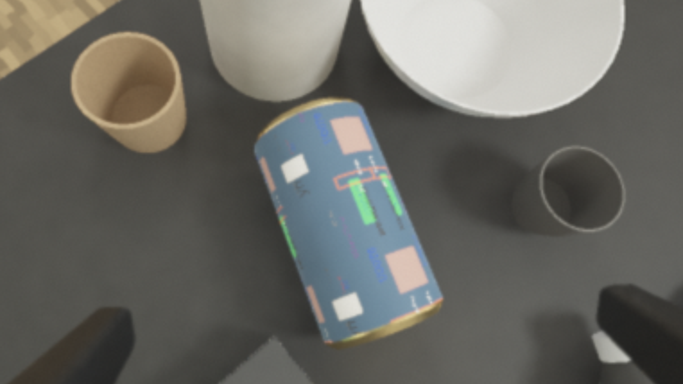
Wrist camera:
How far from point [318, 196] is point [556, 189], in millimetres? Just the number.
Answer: 172
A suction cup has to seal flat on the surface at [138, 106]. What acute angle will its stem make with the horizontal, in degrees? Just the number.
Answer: 90
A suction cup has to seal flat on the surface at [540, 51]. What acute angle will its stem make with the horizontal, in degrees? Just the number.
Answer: 39
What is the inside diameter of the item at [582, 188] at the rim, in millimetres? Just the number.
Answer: 47
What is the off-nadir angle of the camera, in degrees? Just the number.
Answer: 18
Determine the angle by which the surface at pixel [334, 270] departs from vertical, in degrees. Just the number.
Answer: 54
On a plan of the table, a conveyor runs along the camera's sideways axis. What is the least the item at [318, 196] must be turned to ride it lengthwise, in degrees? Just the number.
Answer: 68
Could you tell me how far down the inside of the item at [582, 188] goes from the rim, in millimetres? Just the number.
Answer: 40
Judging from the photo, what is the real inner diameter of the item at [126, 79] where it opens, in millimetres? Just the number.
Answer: 52
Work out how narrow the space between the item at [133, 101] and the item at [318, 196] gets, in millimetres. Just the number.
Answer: 48
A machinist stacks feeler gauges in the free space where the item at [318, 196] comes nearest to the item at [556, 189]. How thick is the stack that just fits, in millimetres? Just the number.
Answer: 73
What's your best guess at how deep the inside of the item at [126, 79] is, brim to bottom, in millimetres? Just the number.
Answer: 46
